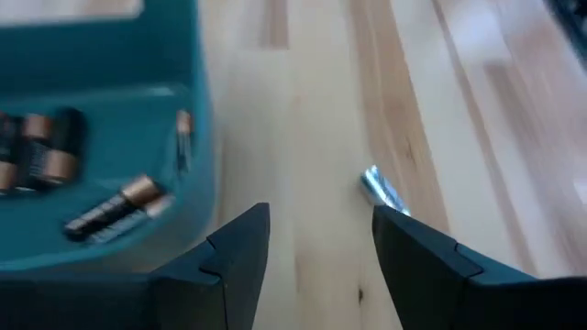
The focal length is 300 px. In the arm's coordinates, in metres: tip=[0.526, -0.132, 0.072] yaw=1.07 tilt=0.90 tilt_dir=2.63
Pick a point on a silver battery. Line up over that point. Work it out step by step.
Silver battery: at (380, 192)
Spot straight below the gripper: (313, 261)
Error right in the image ~ 0.039 m
Error up in the image ~ 0.039 m
Image right, in the arm's axes = (cos(yaw), sin(yaw)) = (cos(1.07), sin(1.07)) = (0.480, 0.877)
Image up, in the arm's axes = (-sin(yaw), cos(yaw)) = (-0.877, 0.480)
Move = error right * image right + error up * image up = 0.039 * (0.480, 0.877) + 0.039 * (-0.877, 0.480) = (-0.015, 0.053) m
Target = tip + move = (0.526, -0.132) + (-0.015, 0.053) = (0.511, -0.079) m
Distance to move = sqrt((-0.015)**2 + 0.053**2) = 0.055 m
Lined up already (within 0.02 m)? 0.055 >= 0.02, so no
